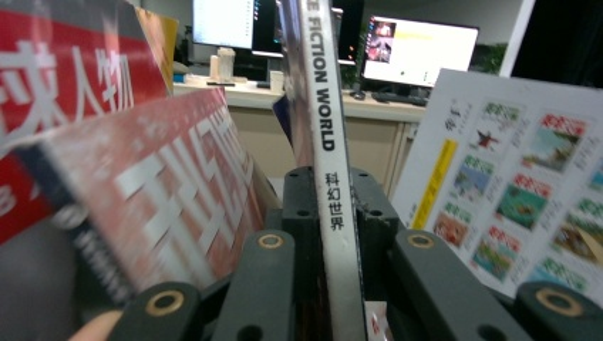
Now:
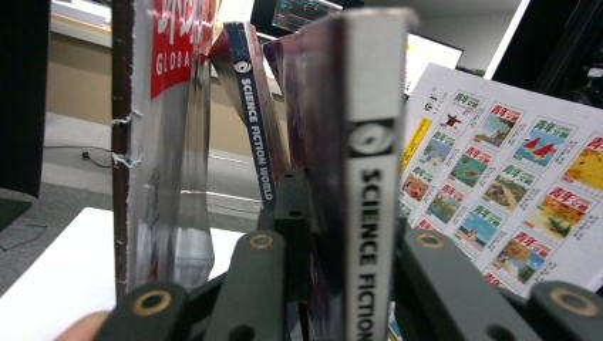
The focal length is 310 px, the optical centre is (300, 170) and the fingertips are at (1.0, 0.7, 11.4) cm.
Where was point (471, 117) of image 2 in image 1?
[512, 133]
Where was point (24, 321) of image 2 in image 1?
out of view
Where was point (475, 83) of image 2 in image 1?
[509, 87]
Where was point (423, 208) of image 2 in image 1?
[465, 257]
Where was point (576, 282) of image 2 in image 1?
out of view
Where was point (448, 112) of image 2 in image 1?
[478, 130]
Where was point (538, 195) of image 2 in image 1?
out of view
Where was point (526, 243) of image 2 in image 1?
out of view
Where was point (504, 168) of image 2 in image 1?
[575, 203]
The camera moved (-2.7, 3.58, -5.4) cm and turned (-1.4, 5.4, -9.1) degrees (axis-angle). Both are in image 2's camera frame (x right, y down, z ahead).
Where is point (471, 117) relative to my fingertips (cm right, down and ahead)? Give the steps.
In image 1: (512, 133)
Lens distortion: small
Corrected for the turn = (512, 133) rotated by (1.4, -5.4, 9.1) degrees = (476, 158)
Parallax in y = 158 - 117 = 41 px
Pixels from centre = 158 - 170 = -12 px
Depth = (focal length * move down - pixels from centre * move ahead) / parallax = (310 * 3.58 - (-12) * (-5.4)) / 41 = (1109.8 - 64.8) / 41 = 1045 / 41 = 25.5 cm
Right of the camera = (x - centre x) * depth / focal length = (471 - 300) * 25.5 / 310 = 14.1 cm
Down from the camera = (y - centre y) * depth / focal length = (117 - 170) * 25.5 / 310 = -4.4 cm
Offset = (right, down, depth) - fingertips = (14.1, -4.4, 25.5) - (1.0, 0.7, 11.4) = (13.1, -5.1, 14.1) cm
Would the fingertips close on that exact spot? no
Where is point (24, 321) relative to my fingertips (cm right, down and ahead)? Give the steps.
In image 1: out of view, so can't triangulate
Depth ~ 22.7 cm
Right of the camera ~ -20.4 cm
Down from the camera ~ 11.2 cm
Offset = (right, down, depth) - fingertips = (-20.4, 11.2, 22.7) - (1.0, 0.7, 11.4) = (-21.4, 10.5, 11.3) cm
Would the fingertips close on that exact spot? no
